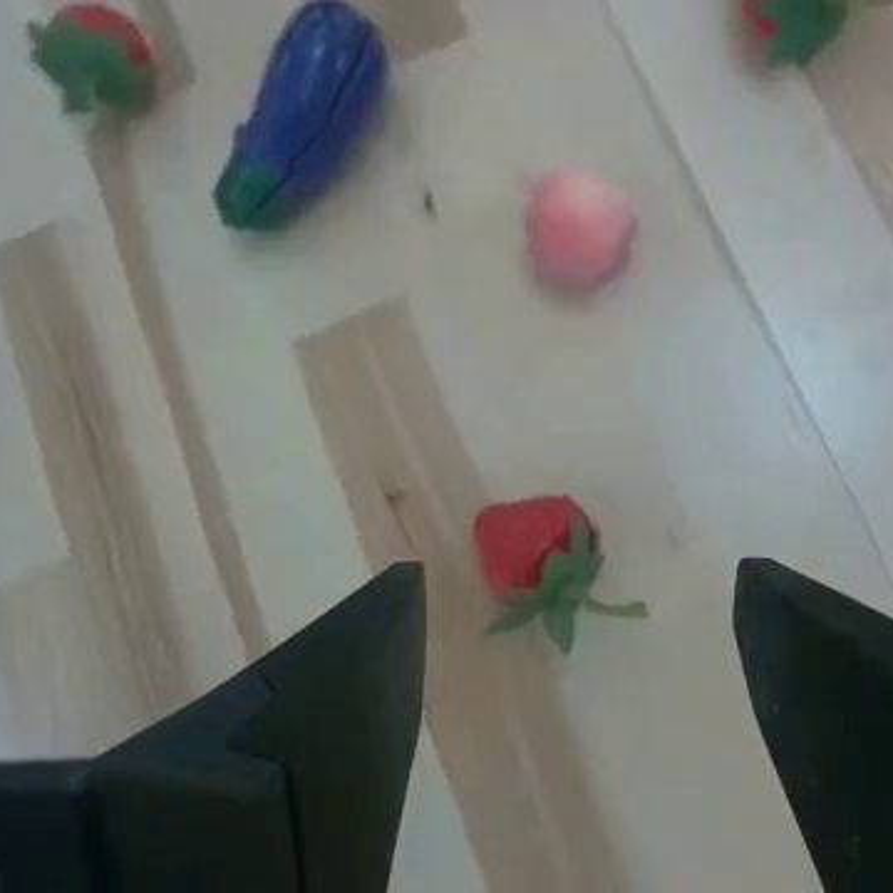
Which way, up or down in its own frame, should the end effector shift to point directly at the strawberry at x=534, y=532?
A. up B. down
B
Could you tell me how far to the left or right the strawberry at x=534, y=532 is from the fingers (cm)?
0.4 cm to the left
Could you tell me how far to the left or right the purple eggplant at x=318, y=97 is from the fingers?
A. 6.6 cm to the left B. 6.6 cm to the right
A
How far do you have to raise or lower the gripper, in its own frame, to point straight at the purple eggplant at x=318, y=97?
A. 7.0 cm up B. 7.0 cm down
A
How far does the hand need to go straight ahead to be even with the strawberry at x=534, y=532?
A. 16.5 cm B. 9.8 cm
B
